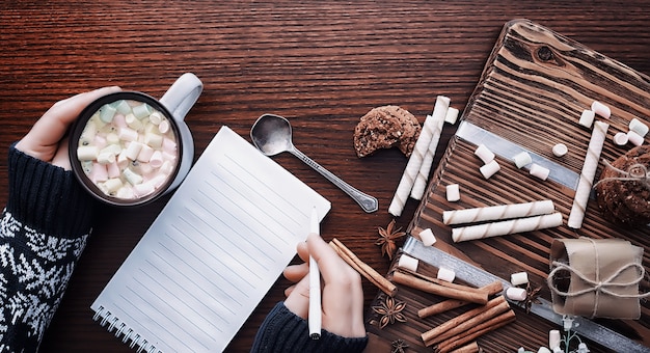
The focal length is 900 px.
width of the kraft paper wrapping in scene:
0.099 m
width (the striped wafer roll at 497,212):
0.014 m
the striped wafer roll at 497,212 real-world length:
0.114 m
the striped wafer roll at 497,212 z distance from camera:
0.906 m
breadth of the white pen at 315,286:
0.010 m
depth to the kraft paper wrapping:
0.867 m
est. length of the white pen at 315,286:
0.123 m
